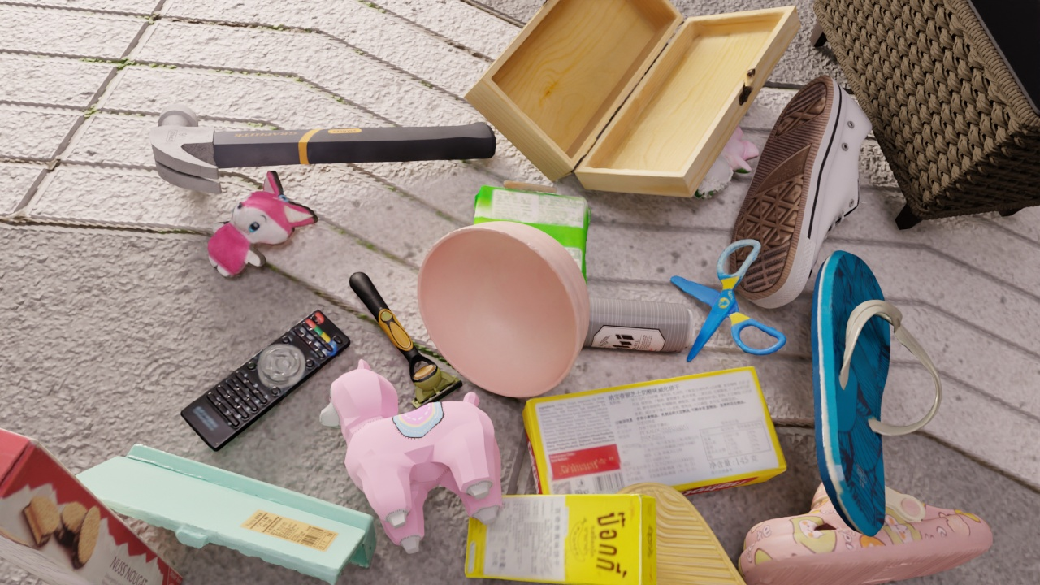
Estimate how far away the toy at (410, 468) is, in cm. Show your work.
Edge pixels: (331, 384), (418, 550)
Actual size parallel to the image plane ≈ 14.3 cm
Apparent size = sqrt((418 - 331)^2 + (550 - 384)^2) = 187 px
Focal length ≈ 750 px
Depth = focal length * actual size / apparent size = 750 * 14.3 / 187 = 57.4 cm
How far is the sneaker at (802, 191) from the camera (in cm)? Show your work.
Edge pixels: (848, 93), (753, 303)
Actual size parallel to the image plane ≈ 22.3 cm
Apparent size = sqrt((848 - 753)^2 + (303 - 93)^2) = 230 px
Depth = focal length * actual size / apparent size = 750 * 22.3 / 230 = 72.7 cm
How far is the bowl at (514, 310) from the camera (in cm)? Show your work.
Edge pixels: (505, 221), (506, 397)
Actual size parallel to the image plane ≈ 14.5 cm
Apparent size = sqrt((506 - 505)^2 + (397 - 221)^2) = 176 px
Depth = focal length * actual size / apparent size = 750 * 14.5 / 176 = 61.8 cm
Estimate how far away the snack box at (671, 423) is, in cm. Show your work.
Edge pixels: (531, 458), (772, 423)
Actual size parallel to the image plane ≈ 20.1 cm
Apparent size = sqrt((772 - 531)^2 + (458 - 423)^2) = 244 px
Depth = focal length * actual size / apparent size = 750 * 20.1 / 244 = 61.8 cm
